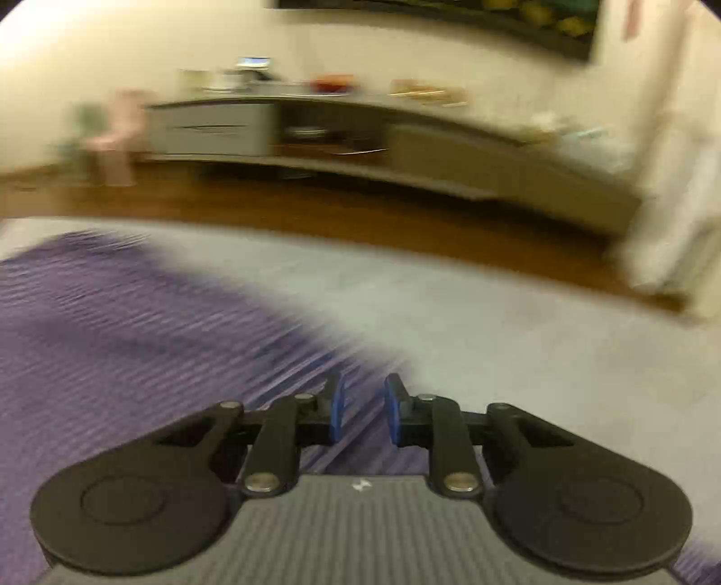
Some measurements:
[request] Is the surface at (338, 227) less than 0.65 m away from where the picture was taken? (Y/N)
[reply] N
[request] What's the range from the camera to the surface at (285, 42) (m)? Digits only.
[reply] 1.17
[request] Could you estimate how far the surface at (216, 90) is from the camera (m)? Digits only.
[reply] 1.08
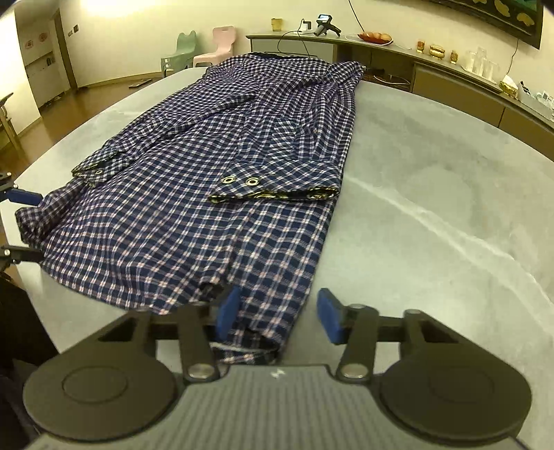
[request] Is the surface at (73, 159) less than 0.2 m away from where the picture was taken? (Y/N)
[reply] N
[request] What's the range from the camera to the surface at (283, 150) (m)? Digits only.
[reply] 0.26
[request] Could you estimate how far the surface at (185, 208) is from the camera (m)? Digits only.
[reply] 0.22
